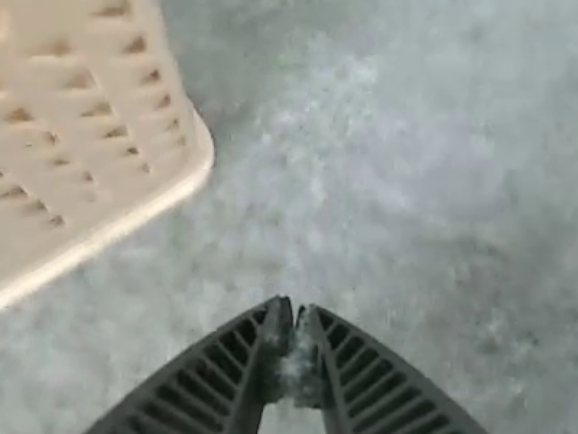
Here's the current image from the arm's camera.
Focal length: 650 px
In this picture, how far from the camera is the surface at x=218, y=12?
~27.1 centimeters
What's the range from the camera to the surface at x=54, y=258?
~24.4 centimeters
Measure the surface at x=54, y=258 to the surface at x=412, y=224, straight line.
~13.2 centimeters
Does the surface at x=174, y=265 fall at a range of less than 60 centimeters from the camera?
yes
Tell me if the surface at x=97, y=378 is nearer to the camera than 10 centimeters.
no
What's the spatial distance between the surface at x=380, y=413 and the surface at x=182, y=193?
~16.4 centimeters
